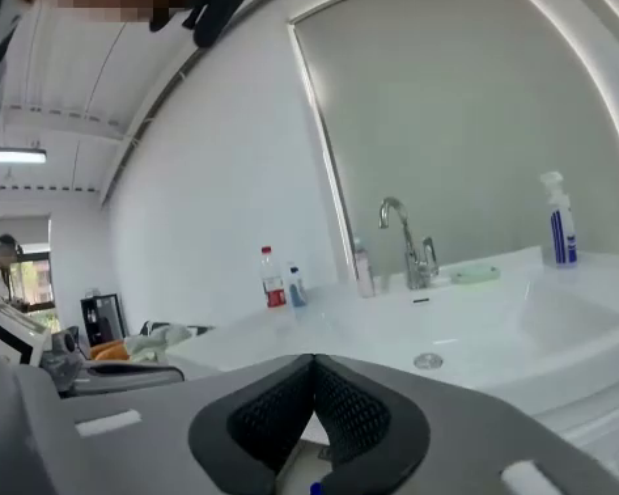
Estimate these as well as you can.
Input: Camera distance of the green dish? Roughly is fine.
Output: 0.42 metres
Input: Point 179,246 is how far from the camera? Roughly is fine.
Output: 1.21 metres
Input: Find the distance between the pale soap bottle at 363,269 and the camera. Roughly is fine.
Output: 0.54 metres
